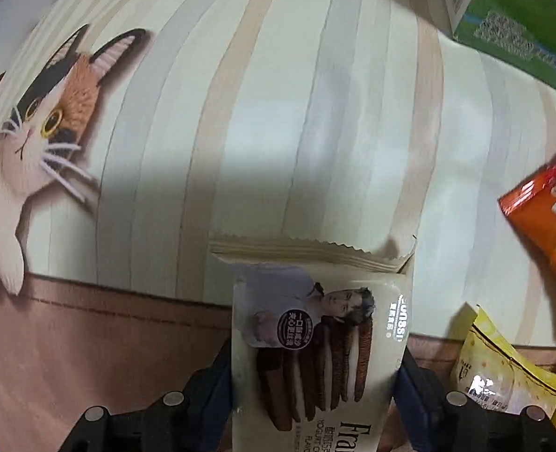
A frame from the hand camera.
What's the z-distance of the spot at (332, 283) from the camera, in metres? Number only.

0.09

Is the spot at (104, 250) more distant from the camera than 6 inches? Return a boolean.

false

